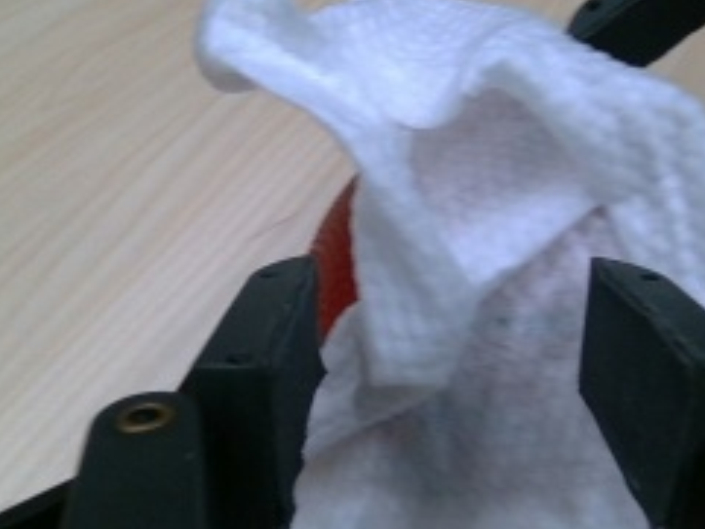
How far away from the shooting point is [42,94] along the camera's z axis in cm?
32.3

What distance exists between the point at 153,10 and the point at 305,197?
163 millimetres

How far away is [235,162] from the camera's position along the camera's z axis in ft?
0.971

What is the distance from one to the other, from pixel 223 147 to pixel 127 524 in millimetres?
259

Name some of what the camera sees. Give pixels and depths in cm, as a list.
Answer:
- white wipe (513, 220): 10.3 cm

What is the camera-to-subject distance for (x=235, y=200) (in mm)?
283

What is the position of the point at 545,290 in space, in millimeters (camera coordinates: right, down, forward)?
(34, 5, 111)

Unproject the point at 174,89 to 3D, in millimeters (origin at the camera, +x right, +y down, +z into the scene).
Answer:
(-88, -87, 325)

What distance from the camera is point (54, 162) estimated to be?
0.298 metres

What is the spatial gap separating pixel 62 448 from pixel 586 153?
0.656ft

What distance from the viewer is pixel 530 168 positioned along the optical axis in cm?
10.3

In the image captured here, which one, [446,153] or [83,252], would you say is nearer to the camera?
[446,153]

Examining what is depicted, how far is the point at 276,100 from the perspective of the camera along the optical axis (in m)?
0.318

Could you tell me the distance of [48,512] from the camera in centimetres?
6.9

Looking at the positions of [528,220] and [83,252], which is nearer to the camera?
[528,220]

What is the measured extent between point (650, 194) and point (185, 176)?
0.753 feet

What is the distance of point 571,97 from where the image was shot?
9.4 centimetres

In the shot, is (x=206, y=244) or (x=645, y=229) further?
(x=206, y=244)
